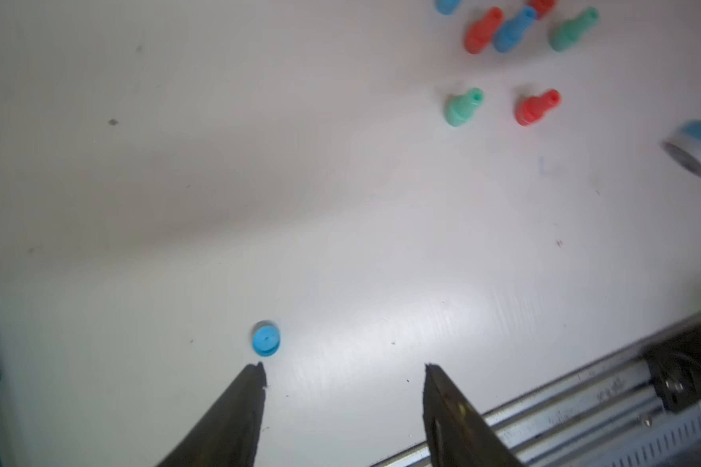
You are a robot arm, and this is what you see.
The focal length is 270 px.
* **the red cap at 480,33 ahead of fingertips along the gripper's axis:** 27.5 centimetres
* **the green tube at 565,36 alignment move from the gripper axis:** 25.5 centimetres to the right; 13.4 centimetres up
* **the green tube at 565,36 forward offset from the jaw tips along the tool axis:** 30.2 centimetres
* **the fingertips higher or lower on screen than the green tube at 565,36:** lower
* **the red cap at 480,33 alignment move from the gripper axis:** 14.6 centimetres to the right; 13.3 centimetres up
